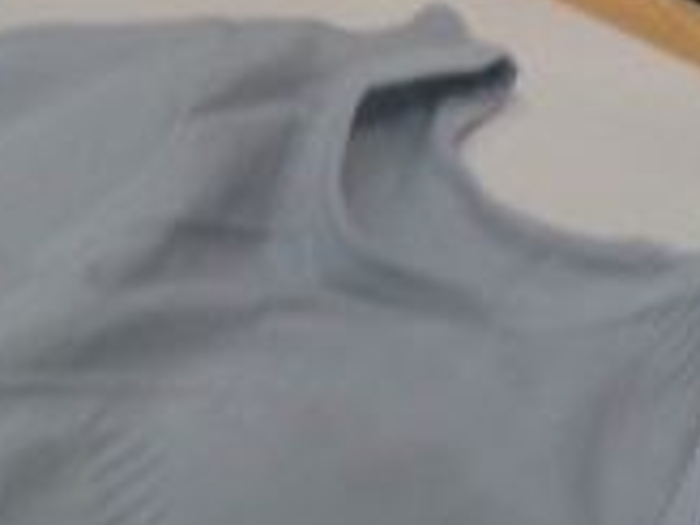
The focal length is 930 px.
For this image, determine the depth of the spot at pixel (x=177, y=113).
Maybe 27.6 centimeters.

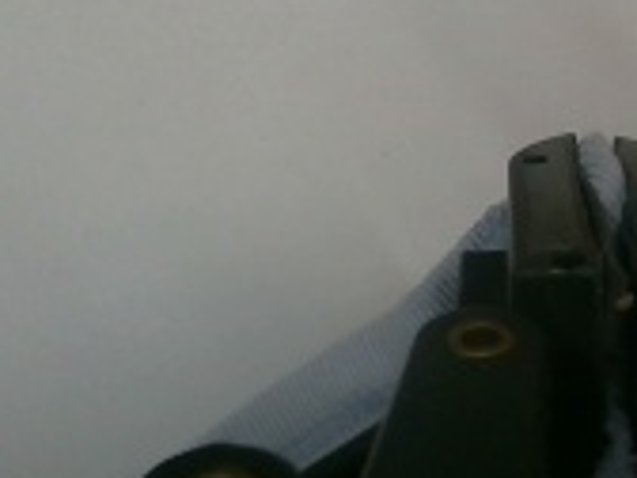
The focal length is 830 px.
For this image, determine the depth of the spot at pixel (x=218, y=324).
Maybe 16.6 centimeters.

